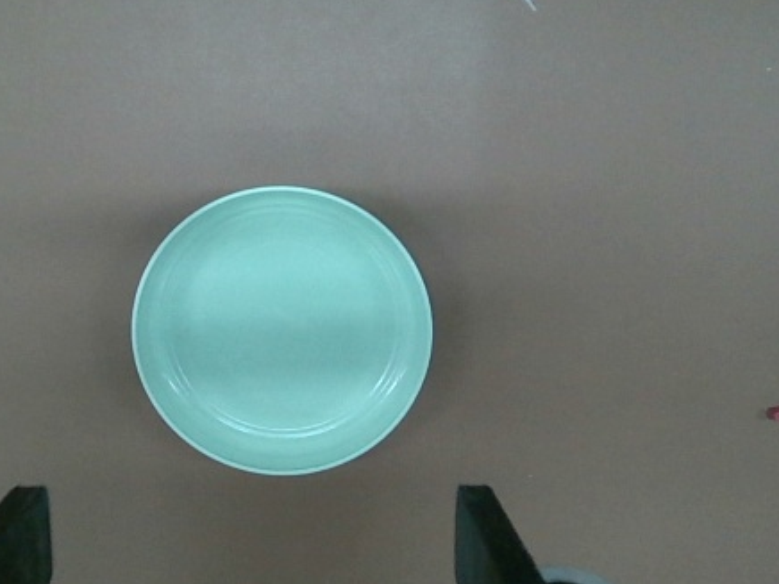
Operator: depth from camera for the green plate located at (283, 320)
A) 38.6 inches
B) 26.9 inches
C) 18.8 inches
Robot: C
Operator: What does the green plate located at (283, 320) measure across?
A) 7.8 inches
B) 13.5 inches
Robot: A
